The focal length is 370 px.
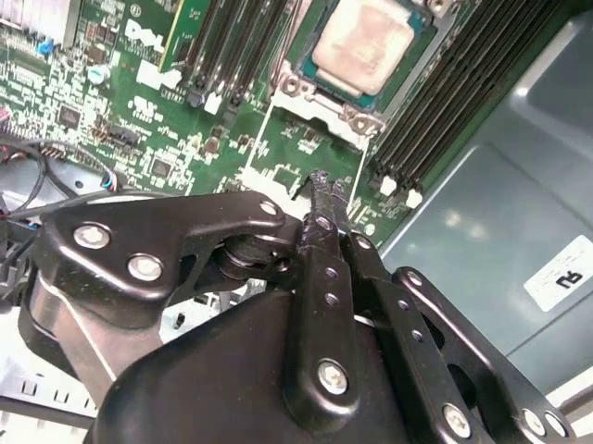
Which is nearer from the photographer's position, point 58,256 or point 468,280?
point 58,256

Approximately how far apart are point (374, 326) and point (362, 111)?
0.497 ft

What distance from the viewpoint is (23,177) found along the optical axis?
237mm

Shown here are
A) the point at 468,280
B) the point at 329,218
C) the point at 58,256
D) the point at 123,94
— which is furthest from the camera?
the point at 123,94

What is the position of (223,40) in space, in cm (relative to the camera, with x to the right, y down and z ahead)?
(-3.7, -9.4, 19.1)

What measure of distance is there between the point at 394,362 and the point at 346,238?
2.16 inches

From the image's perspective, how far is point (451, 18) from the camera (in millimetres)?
190

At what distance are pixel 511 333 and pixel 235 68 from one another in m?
0.19

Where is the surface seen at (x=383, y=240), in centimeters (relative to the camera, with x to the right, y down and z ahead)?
(6.5, 1.5, 27.1)

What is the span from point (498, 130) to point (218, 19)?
165mm

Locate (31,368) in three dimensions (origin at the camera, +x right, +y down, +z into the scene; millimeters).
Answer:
(-155, 88, 214)

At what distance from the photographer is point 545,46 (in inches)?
7.90

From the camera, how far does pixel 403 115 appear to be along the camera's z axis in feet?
0.71

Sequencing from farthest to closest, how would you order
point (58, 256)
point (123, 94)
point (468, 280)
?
point (123, 94) > point (468, 280) > point (58, 256)

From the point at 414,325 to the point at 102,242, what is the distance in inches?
2.80

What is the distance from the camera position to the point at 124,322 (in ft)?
0.22

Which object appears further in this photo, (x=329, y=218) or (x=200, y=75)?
(x=200, y=75)

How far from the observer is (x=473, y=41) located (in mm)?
196

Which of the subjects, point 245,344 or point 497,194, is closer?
point 245,344

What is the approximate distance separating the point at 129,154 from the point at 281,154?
0.312 ft

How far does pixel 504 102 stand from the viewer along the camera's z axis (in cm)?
21.4

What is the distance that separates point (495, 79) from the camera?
8.12 inches

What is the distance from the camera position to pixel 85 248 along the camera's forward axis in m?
0.07
